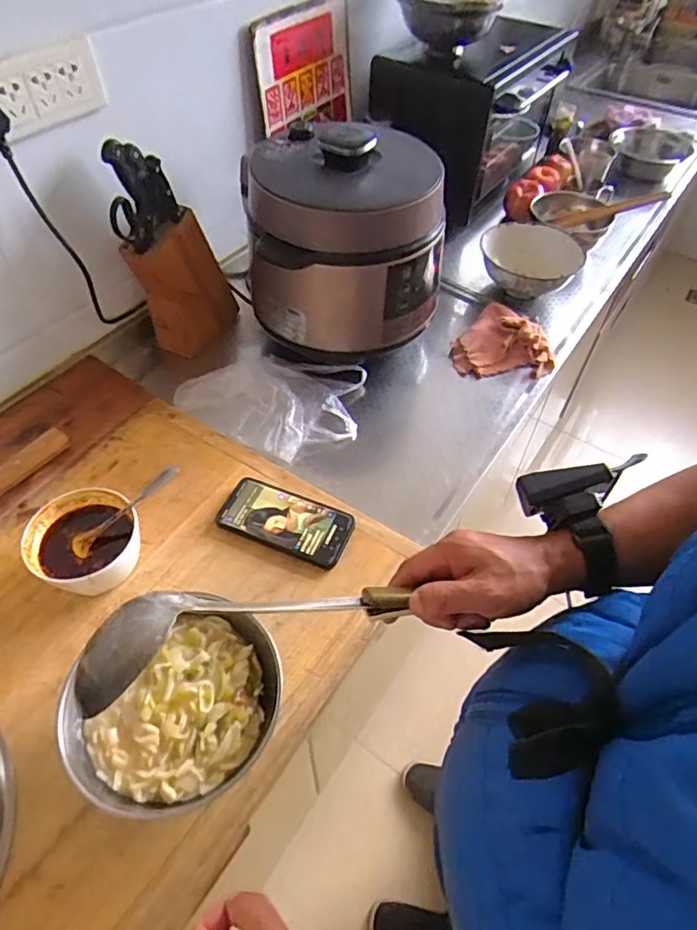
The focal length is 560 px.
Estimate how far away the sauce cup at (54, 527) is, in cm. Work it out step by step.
Opposite edges: (20, 542), (141, 542)
Real size across the line of sight ≈ 13.2 cm
Size in pixels = 141 − 20 = 121 px
Distance from the camera = focal length × real size ÷ size in pixels = 560 × 13.2 ÷ 121 = 61.1 cm
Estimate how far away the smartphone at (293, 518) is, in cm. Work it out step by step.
Opposite edges: (227, 497), (346, 545)
Real size across the line of sight ≈ 15.2 cm
Size in pixels = √((346 − 227)² + (545 − 497)²) = 128 px
Distance from the camera = focal length × real size ÷ size in pixels = 560 × 15.2 ÷ 128 = 66.5 cm
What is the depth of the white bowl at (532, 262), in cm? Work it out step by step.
Opposite edges: (483, 261), (585, 261)
Real size across the line of sight ≈ 18.4 cm
Size in pixels = 585 − 483 = 102 px
Distance from the camera = focal length × real size ÷ size in pixels = 560 × 18.4 ÷ 102 = 101.0 cm
